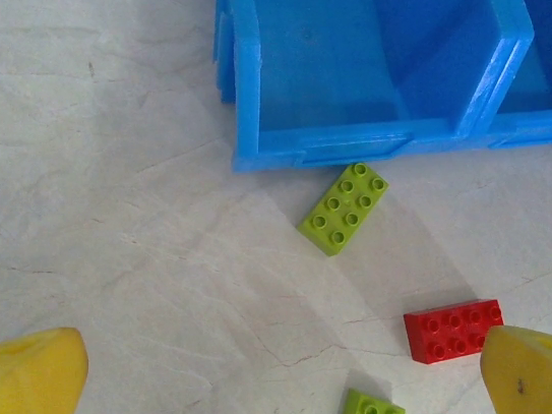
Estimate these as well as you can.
Operator: If the image is split into two equal columns numbered 0 and 1 from the right, which holds the red brick @ (452,330), column 1 or column 0?
Robot: column 0
Operator: If you scanned the image starting at its right edge, which would you reach last, the green brick @ (343,209) or the red brick @ (452,330)?
Robot: the green brick
Operator: Rejecting the object shown higher in the frame, which of the red brick @ (452,330) or the green brick @ (343,209) would be chosen?
Robot: the red brick
